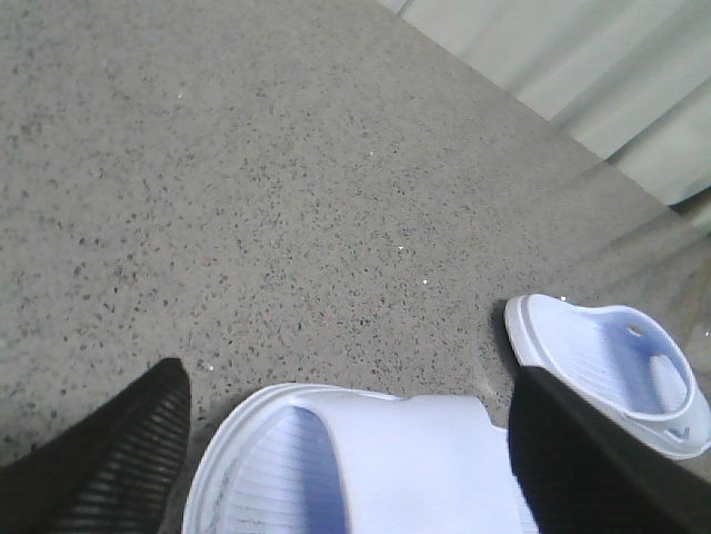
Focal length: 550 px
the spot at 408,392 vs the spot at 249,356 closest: the spot at 249,356
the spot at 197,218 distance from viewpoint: 273 millimeters
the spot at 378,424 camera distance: 225 millimeters
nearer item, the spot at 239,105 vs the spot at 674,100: the spot at 239,105
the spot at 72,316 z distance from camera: 212 millimeters
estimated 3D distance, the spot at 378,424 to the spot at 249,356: 68 millimeters
